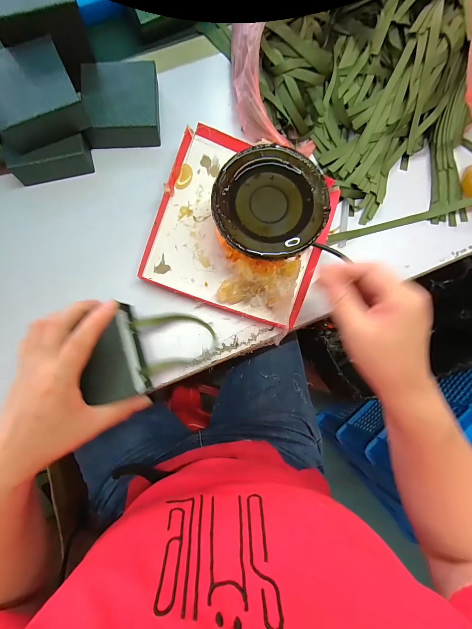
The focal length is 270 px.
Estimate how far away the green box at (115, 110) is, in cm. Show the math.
Endpoints: (120, 61), (120, 148)
True size ≈ 11.2 cm
Size in the image = 148 − 61 = 87 px
Depth = focal length × true size / size in the image = 270 × 11.2 / 87 = 34.8 cm
